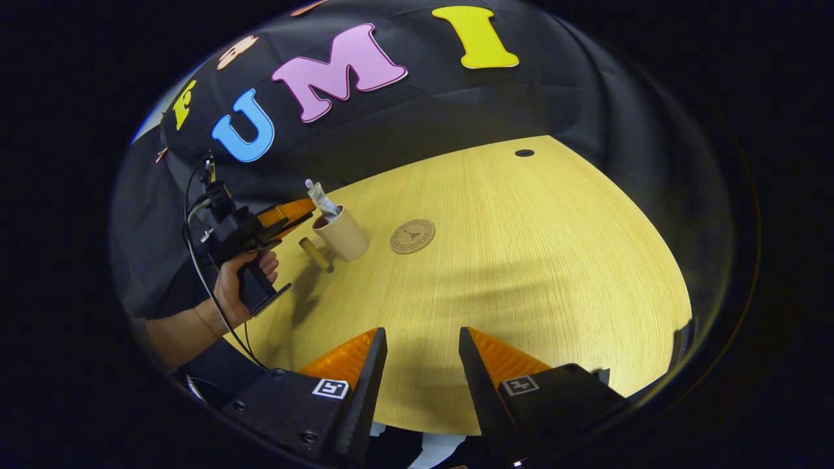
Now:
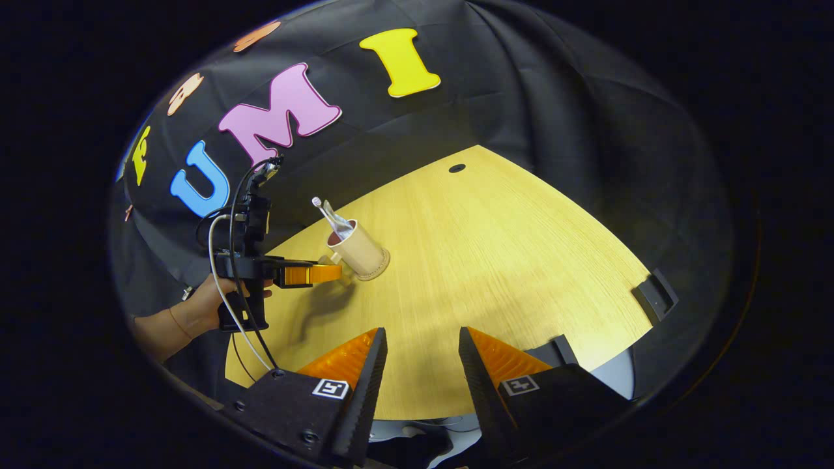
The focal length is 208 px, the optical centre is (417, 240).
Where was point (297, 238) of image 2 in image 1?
[336, 194]
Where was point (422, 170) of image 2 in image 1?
[486, 148]
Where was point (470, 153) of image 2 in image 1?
[539, 141]
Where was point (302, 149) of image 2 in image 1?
[359, 104]
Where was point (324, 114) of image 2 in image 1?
[388, 73]
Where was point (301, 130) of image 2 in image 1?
[360, 85]
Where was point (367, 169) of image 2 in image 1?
[427, 135]
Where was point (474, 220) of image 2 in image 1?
[539, 211]
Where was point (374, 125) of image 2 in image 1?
[442, 91]
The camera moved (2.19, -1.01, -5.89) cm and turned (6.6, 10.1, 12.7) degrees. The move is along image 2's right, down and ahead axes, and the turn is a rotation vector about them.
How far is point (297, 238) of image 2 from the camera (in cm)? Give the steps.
In image 1: (336, 194)
Lens distortion: too large to triangulate
Estimated depth: about 74.0 cm
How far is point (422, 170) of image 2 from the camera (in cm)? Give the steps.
In image 1: (486, 148)
Lens distortion: too large to triangulate
Estimated depth: about 66.8 cm
